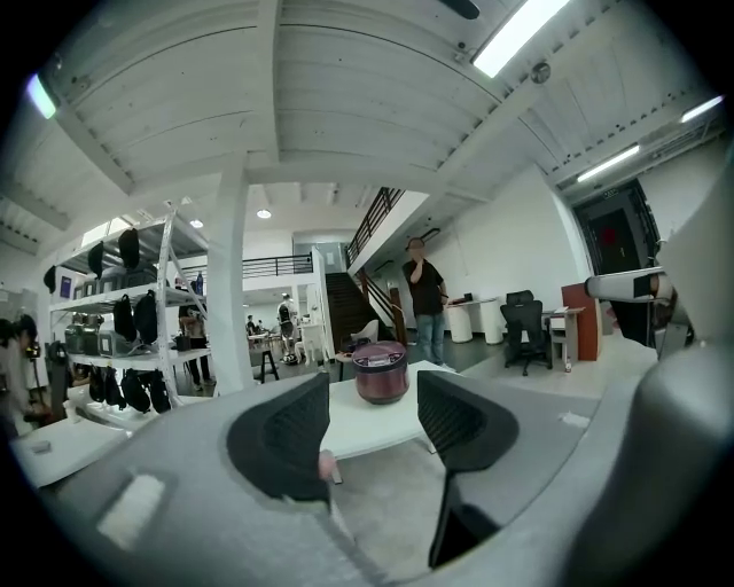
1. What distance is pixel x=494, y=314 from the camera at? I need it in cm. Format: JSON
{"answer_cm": 241.6}
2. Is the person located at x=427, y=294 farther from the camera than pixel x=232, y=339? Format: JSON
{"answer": true}
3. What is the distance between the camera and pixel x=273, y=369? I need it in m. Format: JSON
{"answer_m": 1.474}
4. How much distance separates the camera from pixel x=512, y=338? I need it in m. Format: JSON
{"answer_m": 1.828}
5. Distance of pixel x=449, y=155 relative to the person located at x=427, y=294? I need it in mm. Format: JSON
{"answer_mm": 1753}
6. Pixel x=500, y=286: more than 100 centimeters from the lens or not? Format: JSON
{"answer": true}
